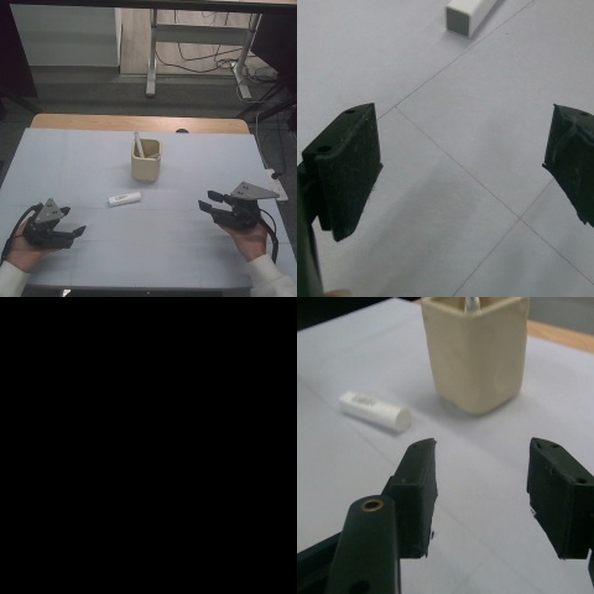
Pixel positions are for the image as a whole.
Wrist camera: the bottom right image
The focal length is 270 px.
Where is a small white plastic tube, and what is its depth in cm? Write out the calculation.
Pixel: (375, 410)
Edges: (371, 423), (378, 400)
Size in pixels = √((378 - 371)² + (423 - 400)²) = 24 px
Physical size ≈ 2.5 cm
Depth = focal length × physical size / size in pixels = 270 × 2.5 / 24 = 28.1 cm
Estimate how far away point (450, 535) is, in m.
0.195
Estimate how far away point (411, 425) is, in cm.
28.7
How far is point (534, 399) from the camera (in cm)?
30.1
